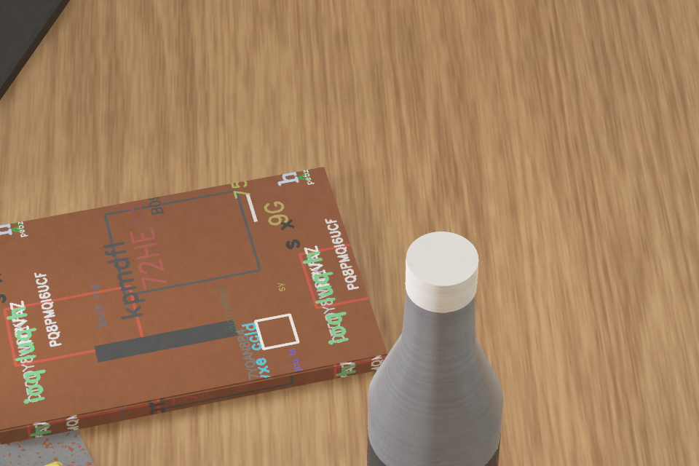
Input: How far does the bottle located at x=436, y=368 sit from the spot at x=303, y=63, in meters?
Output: 0.4
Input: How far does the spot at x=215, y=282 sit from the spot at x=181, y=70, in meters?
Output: 0.2
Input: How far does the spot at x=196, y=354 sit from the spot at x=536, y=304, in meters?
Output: 0.2
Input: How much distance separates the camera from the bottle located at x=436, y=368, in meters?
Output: 1.0
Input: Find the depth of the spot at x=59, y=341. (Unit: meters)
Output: 1.2
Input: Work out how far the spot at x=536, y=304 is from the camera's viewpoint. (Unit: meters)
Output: 1.3
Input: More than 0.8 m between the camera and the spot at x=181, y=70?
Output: yes
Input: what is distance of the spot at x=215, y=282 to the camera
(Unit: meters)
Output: 1.2
